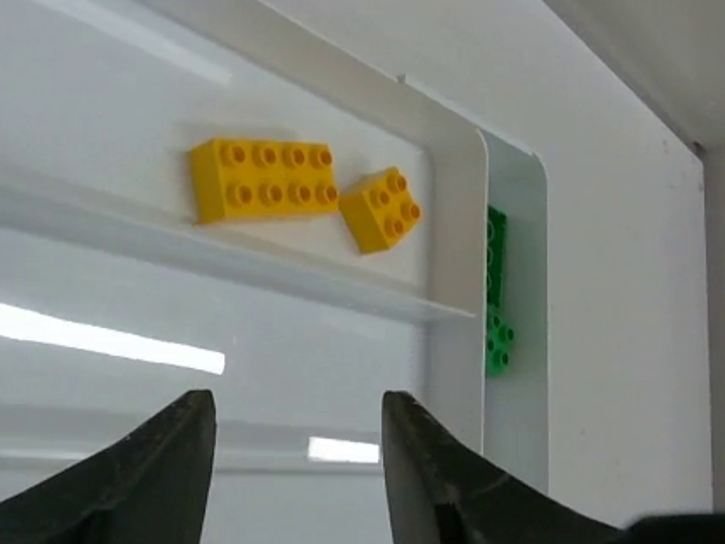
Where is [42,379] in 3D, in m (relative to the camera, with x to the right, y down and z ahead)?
(-0.110, 0.037, 0.225)

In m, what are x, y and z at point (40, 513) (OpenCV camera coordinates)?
(-0.038, 0.029, 0.076)

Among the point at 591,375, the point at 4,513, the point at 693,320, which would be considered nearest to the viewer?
the point at 4,513

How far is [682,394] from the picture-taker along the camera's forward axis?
0.658 meters

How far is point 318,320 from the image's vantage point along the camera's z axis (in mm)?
320

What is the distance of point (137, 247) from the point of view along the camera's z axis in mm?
256

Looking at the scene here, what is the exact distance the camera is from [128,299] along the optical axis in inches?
9.94

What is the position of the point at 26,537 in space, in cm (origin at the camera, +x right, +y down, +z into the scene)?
(-3.5, 2.8, 6.7)

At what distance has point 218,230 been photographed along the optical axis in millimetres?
285

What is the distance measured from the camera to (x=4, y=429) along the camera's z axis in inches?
8.40

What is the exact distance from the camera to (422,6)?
424 mm

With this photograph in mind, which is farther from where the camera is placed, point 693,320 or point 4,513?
point 693,320

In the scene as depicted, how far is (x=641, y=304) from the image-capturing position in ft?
1.993

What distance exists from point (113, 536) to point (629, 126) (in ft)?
2.128

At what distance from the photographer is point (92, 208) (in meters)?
0.247

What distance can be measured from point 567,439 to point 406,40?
0.958 feet

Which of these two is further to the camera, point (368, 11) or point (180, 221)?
point (368, 11)

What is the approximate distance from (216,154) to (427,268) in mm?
153

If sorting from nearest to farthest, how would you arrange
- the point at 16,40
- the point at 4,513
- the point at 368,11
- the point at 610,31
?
the point at 4,513, the point at 16,40, the point at 368,11, the point at 610,31

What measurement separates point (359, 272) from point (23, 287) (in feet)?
0.544

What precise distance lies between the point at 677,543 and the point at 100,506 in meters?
0.068

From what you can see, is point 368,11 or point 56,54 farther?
point 368,11

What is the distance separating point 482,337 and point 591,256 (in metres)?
0.234
